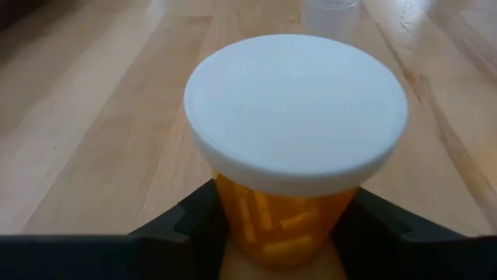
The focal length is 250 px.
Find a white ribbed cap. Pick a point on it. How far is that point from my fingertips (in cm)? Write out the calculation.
Where the fingertips would meet: pixel (273, 187), depth ≈ 11.0 cm
White ribbed cap: pixel (296, 103), depth ≈ 4.8 cm
Ahead = object depth - fingertip depth = 4.8 - 11.0 = -6.2 cm
Right of the fingertips ≈ -0.1 cm
Down from the fingertips ≈ -2.6 cm
Distance = √(ahead² + right² + down²) = √((-6.2)² + (-0.1)² + (-2.6)²) = 6.7 cm
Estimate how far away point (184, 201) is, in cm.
7.8
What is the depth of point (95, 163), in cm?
11.2
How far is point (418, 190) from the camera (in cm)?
10.1
